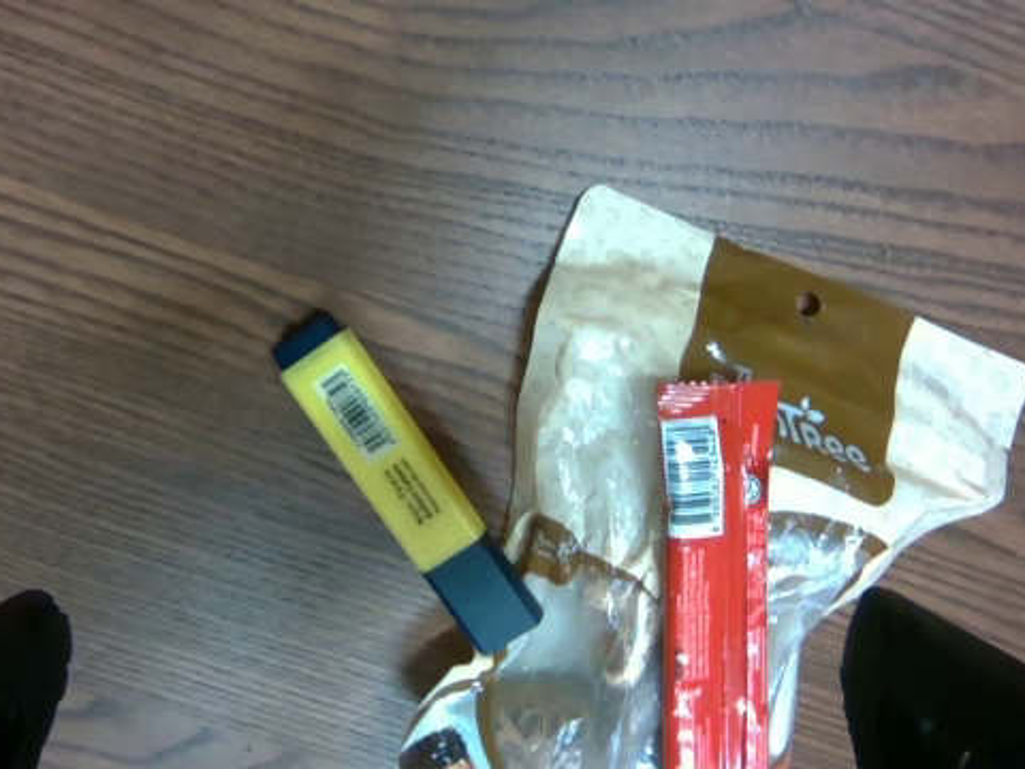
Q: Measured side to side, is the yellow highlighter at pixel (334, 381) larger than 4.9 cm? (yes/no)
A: No
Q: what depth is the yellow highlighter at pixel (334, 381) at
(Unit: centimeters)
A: Measured from the camera, the yellow highlighter at pixel (334, 381) is 20.4 cm away.
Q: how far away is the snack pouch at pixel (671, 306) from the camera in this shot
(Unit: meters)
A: From the viewpoint of this photo, the snack pouch at pixel (671, 306) is 0.203 m away.
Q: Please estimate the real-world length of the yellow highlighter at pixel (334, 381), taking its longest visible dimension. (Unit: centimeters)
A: Measured along its longest side, the yellow highlighter at pixel (334, 381) is about 11.6 cm.
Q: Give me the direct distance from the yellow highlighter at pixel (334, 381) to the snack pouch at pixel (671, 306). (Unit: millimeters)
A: The 3D distance between the yellow highlighter at pixel (334, 381) and the snack pouch at pixel (671, 306) comes to 101 mm.
